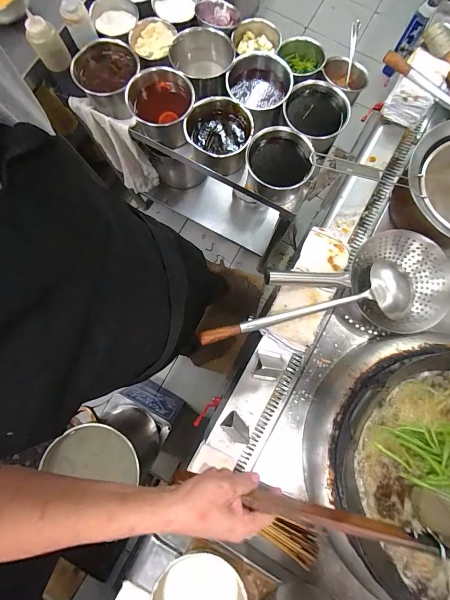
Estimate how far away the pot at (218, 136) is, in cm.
77.0
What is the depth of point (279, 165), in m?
0.68
